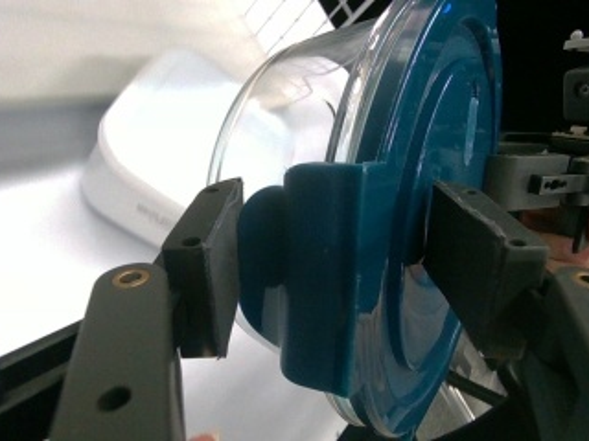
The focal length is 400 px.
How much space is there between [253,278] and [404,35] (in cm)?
7.1

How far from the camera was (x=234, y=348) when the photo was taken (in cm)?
27.4

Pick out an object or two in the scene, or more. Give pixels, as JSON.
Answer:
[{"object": "dark blue lid", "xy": [448, 127]}]

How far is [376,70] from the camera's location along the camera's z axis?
95mm

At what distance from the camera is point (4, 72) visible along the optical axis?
0.243 meters

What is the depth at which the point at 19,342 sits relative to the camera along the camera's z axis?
0.202 meters

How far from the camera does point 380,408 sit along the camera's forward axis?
4.50 inches

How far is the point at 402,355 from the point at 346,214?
0.207 feet

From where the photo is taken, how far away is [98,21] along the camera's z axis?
1.006 ft

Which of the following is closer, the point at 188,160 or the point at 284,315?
the point at 284,315

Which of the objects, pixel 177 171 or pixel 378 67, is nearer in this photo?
pixel 378 67

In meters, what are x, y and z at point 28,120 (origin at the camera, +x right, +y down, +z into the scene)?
(-0.165, -0.062, 0.253)

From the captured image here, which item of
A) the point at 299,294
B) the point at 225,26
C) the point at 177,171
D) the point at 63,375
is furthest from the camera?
the point at 225,26

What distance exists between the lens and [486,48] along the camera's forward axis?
0.148 meters

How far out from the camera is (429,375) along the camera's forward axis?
15.9 centimetres

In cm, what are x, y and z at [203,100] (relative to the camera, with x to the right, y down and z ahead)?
(-6.0, -8.0, 26.9)

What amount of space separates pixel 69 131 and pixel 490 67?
0.254 meters

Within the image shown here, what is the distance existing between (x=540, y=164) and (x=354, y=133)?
0.118 m
